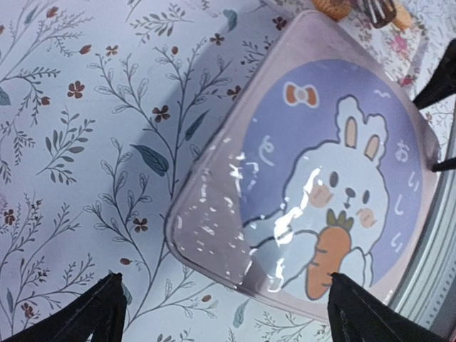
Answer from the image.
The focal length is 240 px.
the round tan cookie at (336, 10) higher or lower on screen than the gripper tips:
higher
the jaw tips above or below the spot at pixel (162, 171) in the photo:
below
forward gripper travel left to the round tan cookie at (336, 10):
19.3 centimetres
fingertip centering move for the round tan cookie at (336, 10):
11.7 centimetres right; 15.1 centimetres up
